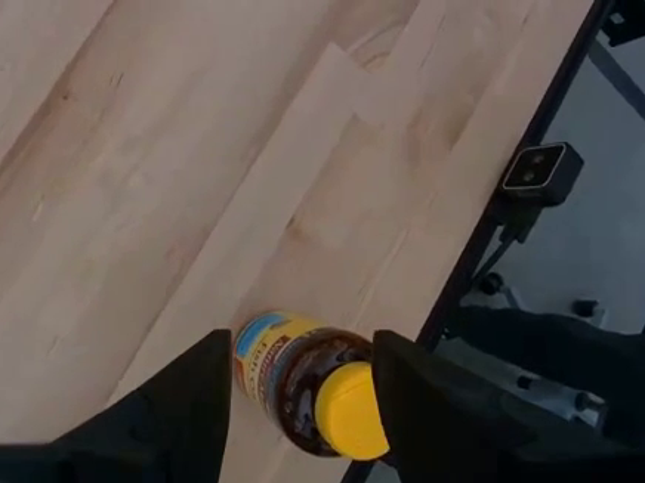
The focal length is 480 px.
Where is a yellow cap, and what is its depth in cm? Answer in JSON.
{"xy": [346, 403], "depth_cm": 23.7}
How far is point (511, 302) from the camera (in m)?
1.428
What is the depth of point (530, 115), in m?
0.437
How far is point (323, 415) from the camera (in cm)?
23.8
